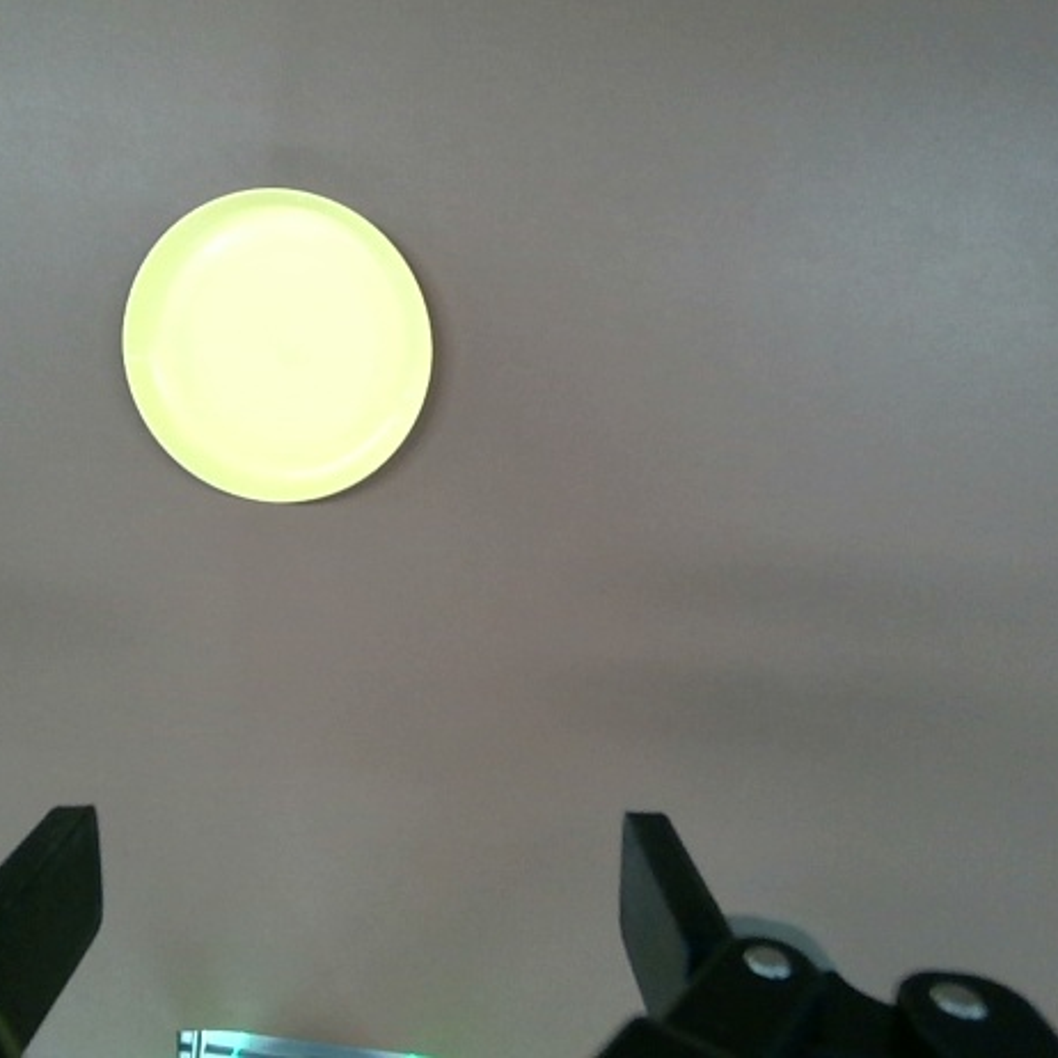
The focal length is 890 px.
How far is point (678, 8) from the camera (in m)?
0.49
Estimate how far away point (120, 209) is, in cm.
52.5
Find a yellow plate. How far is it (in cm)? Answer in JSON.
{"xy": [278, 346], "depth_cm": 53.9}
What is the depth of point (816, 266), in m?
0.52
